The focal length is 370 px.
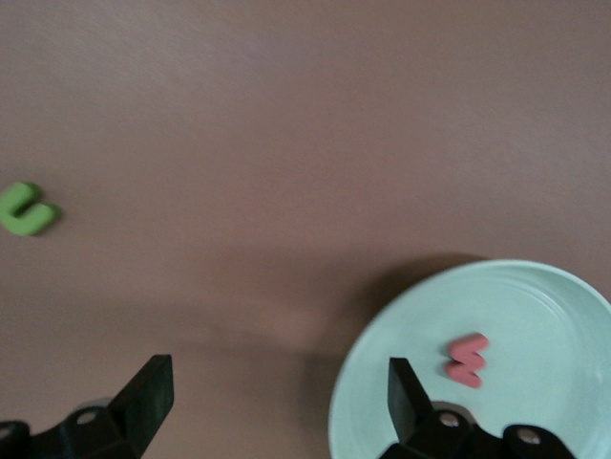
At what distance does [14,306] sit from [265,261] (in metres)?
0.14

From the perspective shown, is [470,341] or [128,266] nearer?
[128,266]

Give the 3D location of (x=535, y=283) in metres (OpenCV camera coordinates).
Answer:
(0.140, 0.032, 0.226)

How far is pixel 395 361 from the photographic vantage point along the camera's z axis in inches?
5.49

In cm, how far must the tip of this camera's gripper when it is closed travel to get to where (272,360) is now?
7.0

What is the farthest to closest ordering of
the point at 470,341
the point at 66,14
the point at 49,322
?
the point at 470,341 → the point at 49,322 → the point at 66,14

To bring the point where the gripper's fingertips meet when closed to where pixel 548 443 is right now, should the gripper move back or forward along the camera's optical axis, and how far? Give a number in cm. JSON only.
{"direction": "back", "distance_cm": 7.1}

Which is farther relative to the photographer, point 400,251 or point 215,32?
point 400,251

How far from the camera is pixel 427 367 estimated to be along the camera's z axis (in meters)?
0.24

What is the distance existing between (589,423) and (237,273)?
256 millimetres

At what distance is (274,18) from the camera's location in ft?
0.65

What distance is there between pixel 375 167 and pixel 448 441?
0.499ft

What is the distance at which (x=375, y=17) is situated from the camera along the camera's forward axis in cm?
20.3

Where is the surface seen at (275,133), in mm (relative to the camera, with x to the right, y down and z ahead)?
(-18, -55, 208)

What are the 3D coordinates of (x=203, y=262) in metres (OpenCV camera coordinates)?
(-0.061, 0.018, 0.215)

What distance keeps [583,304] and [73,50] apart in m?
0.33

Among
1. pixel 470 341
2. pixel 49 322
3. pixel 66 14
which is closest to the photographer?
pixel 66 14

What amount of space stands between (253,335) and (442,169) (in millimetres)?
152

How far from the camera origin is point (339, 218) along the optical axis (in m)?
0.22

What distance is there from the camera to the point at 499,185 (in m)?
0.23

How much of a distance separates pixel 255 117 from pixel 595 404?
288mm

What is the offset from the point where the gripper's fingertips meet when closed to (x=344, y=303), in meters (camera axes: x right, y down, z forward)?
(0.033, -0.015, 0.065)

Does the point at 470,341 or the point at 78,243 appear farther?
the point at 470,341

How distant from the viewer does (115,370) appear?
0.723ft

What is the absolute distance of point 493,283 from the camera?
22.7cm

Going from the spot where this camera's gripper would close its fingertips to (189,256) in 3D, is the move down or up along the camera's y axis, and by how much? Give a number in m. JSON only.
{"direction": "up", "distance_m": 0.045}

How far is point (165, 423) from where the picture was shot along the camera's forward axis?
23.0 cm
